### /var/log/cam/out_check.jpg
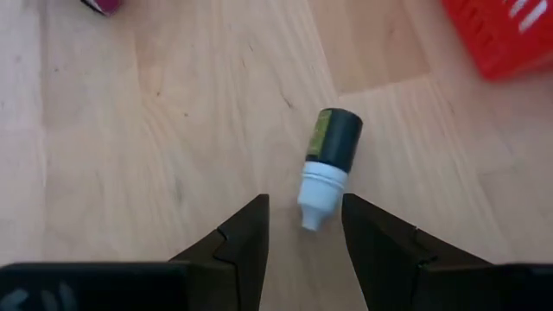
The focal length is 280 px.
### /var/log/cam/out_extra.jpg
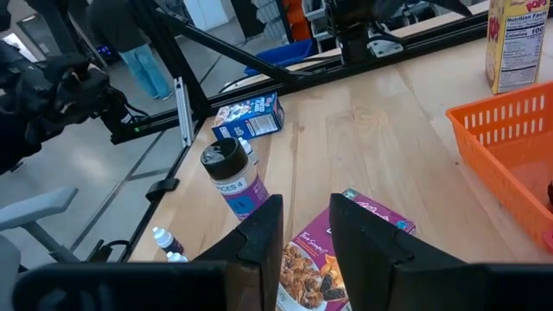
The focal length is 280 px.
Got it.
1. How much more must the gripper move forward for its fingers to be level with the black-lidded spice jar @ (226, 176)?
approximately 16 cm
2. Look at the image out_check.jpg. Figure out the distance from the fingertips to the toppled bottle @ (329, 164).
approximately 2 cm
